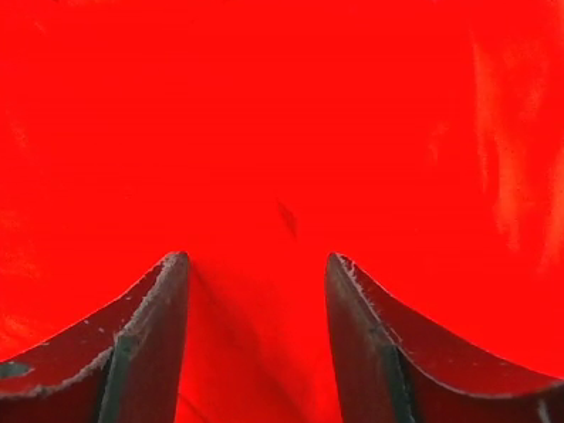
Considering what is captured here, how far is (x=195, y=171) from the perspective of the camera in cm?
18.6

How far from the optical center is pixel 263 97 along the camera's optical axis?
19.7cm

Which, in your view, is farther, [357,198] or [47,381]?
[357,198]

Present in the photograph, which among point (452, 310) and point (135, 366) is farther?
point (452, 310)

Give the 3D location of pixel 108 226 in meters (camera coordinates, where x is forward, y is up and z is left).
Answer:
(0.175, -0.005, 0.055)

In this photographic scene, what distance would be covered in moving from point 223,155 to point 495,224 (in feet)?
0.32

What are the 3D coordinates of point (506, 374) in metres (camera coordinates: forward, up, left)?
(0.074, -0.021, -0.029)

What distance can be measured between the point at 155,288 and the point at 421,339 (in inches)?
2.17

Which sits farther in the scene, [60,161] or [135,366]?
[60,161]

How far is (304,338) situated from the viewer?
17.4 centimetres

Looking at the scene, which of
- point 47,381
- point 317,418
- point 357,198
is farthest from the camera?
point 357,198

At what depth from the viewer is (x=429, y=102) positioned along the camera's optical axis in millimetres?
207

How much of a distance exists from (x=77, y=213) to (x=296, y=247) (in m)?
0.07

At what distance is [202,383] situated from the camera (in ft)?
0.55

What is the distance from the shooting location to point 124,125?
0.18 m

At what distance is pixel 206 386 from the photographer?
16.7 cm

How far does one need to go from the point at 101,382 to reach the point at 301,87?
148 mm

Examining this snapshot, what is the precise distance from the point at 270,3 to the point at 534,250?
13.1 centimetres

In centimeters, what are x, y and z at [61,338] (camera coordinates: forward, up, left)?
(9.0, -2.1, 3.6)

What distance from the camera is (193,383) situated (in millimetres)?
167

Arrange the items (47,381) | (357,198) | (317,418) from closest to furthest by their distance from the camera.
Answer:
(47,381), (317,418), (357,198)

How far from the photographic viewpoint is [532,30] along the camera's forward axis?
0.717 ft

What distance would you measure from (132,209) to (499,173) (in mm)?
129
